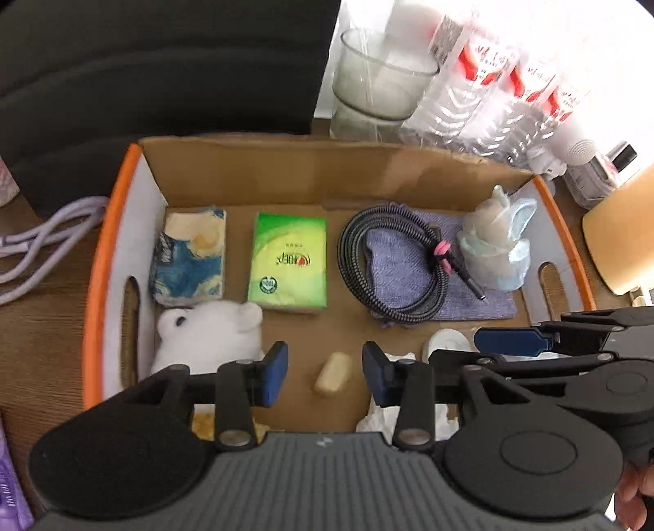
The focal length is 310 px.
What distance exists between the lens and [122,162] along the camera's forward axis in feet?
0.563

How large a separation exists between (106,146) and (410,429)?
0.754 ft

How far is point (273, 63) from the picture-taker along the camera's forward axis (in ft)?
0.441

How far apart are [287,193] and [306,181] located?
1.7 cm

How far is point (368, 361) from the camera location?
123 millimetres

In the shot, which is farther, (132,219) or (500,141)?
(500,141)

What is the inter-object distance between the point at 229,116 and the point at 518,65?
252 millimetres

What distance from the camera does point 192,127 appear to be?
0.537ft

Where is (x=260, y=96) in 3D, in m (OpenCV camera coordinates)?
(-0.037, -0.102, 0.153)

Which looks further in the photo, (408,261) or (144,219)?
(408,261)

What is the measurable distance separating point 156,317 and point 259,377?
0.116 m

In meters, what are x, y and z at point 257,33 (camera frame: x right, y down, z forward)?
(-0.034, -0.121, 0.116)

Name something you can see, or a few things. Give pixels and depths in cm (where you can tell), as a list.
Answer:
- white plush (209, 333): 14.0 cm
- blue patterned pack (190, 257): 18.0 cm
- black paper bag (164, 74): 12.5 cm
- green tissue pack (288, 264): 19.0 cm
- purple cord (60, 235)
- small cream eraser-like block (333, 374): 17.3 cm

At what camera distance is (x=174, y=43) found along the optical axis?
4.35 inches

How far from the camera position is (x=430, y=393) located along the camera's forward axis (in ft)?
0.258

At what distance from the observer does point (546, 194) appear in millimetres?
213

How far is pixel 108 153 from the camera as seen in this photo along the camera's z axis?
0.162 meters
